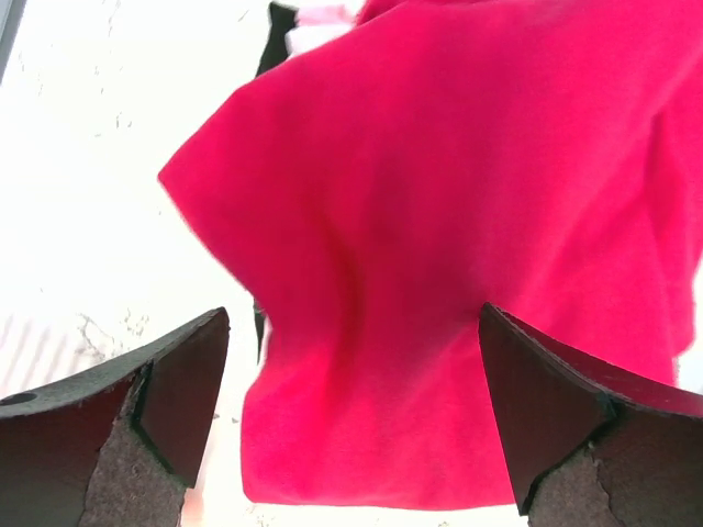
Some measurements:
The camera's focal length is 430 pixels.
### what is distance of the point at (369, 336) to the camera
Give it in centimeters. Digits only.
16.5

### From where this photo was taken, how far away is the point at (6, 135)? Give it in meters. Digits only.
0.236

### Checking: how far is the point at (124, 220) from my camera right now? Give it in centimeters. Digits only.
24.6

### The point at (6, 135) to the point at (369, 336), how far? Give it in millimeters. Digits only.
234

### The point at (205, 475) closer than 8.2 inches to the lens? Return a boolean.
false

